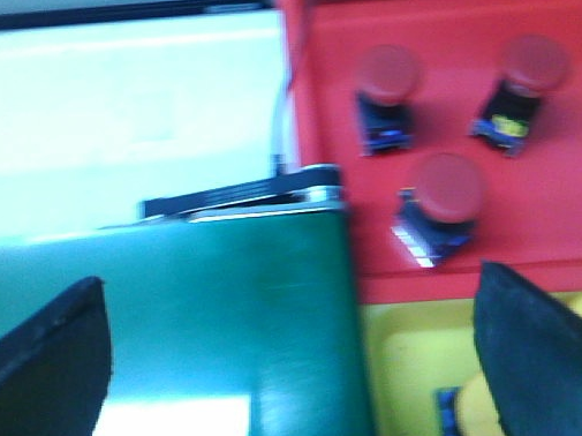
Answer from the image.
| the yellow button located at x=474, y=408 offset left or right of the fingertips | 7.5 cm right. |
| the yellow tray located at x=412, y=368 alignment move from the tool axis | 6.6 cm right, 15.0 cm down. |
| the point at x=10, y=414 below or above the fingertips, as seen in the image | Below. |
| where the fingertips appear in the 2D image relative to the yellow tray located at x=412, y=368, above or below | Above. |
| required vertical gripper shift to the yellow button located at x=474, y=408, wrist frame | 11.2 cm down. |
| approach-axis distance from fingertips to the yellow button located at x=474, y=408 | 9.1 cm. |
